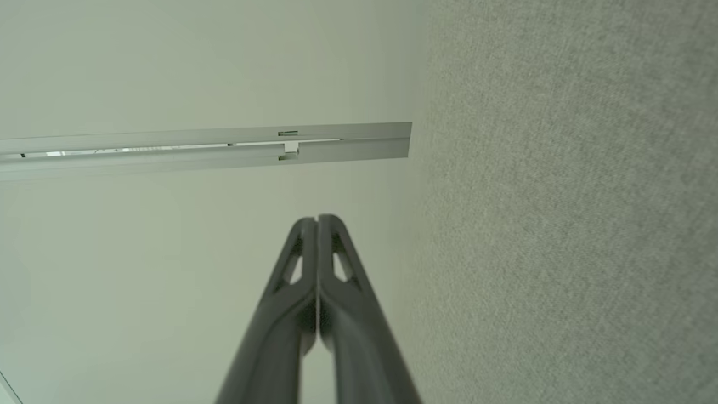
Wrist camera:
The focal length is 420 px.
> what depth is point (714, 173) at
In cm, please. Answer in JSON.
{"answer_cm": 13.3}
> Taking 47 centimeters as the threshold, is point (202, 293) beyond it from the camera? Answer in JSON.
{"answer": true}
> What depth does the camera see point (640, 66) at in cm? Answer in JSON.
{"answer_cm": 15.4}
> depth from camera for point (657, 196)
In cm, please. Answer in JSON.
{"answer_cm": 15.2}
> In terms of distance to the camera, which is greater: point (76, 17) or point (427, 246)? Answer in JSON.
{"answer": "point (76, 17)"}
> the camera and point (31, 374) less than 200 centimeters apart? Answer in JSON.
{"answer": true}
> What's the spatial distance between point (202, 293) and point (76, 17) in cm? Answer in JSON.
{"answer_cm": 59.2}
